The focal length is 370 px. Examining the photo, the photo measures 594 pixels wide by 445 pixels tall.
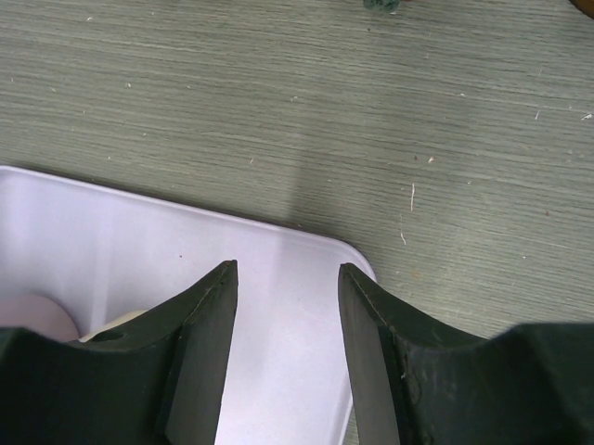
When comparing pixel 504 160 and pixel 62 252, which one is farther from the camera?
pixel 62 252

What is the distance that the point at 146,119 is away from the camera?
0.827 ft

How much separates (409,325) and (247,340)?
192 millimetres

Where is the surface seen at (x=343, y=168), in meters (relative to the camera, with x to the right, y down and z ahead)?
(0.033, -0.037, 0.232)

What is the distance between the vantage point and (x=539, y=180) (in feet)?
0.695

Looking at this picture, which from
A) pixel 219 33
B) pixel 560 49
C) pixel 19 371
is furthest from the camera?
pixel 219 33

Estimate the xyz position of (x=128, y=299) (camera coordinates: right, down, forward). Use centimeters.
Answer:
(-12.1, 5.4, 26.8)

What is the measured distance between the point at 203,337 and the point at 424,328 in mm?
53

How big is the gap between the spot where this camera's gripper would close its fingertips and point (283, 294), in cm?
10.0

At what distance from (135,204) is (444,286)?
0.216m

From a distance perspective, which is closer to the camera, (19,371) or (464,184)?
(19,371)

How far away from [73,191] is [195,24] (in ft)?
0.482

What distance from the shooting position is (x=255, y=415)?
0.261m

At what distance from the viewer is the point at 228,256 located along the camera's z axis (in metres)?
0.250

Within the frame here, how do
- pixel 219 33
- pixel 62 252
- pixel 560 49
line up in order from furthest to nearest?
pixel 62 252, pixel 219 33, pixel 560 49

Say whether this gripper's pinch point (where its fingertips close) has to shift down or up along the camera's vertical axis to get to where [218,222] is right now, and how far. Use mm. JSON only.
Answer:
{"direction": "up", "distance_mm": 20}

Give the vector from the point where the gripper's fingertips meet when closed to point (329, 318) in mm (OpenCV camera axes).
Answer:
(27, 43, 93)

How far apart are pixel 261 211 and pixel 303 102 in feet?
0.248

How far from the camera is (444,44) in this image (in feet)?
0.698

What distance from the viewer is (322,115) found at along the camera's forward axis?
230mm

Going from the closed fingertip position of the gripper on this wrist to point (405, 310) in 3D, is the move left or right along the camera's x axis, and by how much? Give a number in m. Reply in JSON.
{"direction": "right", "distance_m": 0.031}

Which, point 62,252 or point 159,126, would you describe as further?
point 62,252

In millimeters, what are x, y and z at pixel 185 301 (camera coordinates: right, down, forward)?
(-29, 20, 98)

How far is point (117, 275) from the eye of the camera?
0.268m

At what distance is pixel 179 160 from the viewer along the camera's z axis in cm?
25.1

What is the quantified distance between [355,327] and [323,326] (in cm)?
14.1

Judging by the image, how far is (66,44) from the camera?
256 mm
